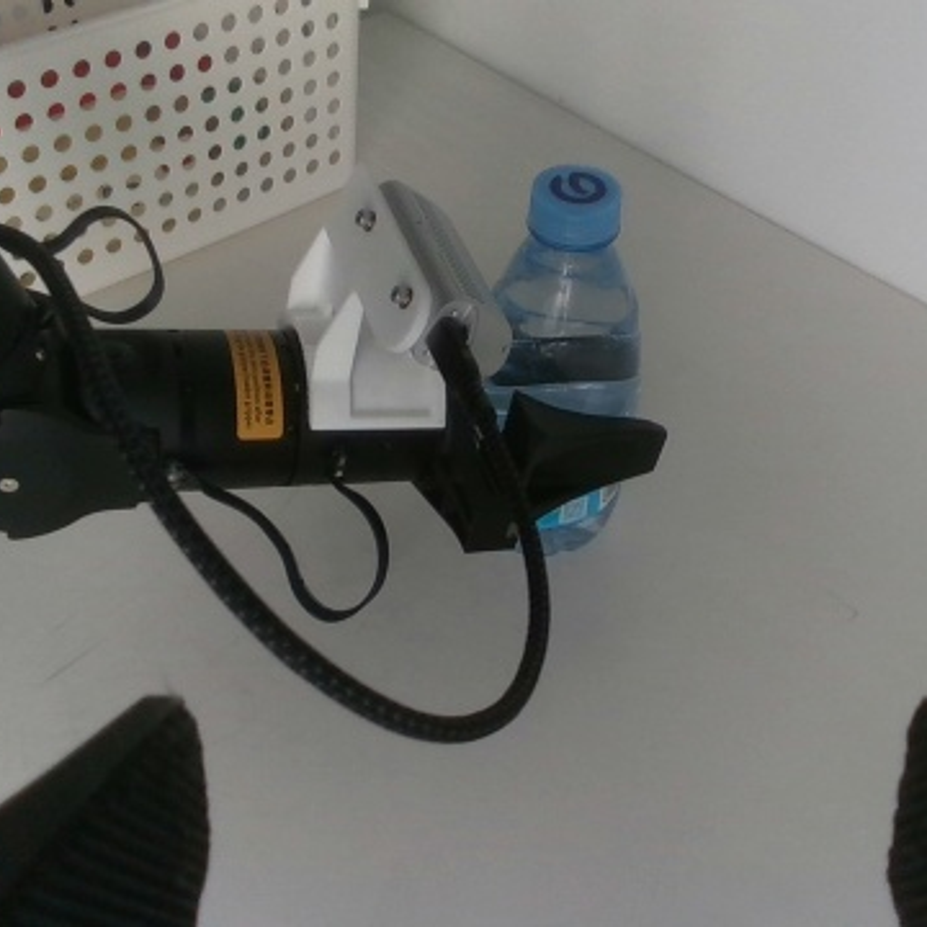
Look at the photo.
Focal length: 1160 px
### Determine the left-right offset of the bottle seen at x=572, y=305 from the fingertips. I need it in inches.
Best guess: 0.8 inches to the right.

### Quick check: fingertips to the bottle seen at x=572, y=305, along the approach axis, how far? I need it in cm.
I'd say 30.3 centimeters.

